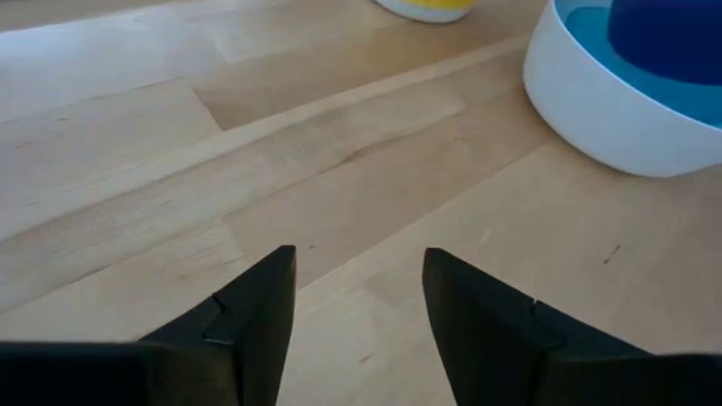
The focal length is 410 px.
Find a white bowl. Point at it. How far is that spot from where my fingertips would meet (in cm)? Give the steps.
Where the fingertips would meet: at (358, 264), depth: about 11.0 cm
White bowl: at (625, 129), depth: about 23.0 cm
Ahead = object depth - fingertip depth = 23.0 - 11.0 = 12.0 cm
Right of the fingertips: about 16.3 cm
Down from the fingertips: about -5.5 cm
Distance = sqrt(ahead^2 + right^2 + down^2) = sqrt(12.0^2 + 16.3^2 + (-5.5)^2) = 21.0 cm
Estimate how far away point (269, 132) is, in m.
0.215
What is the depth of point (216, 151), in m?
0.200
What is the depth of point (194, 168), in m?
0.191
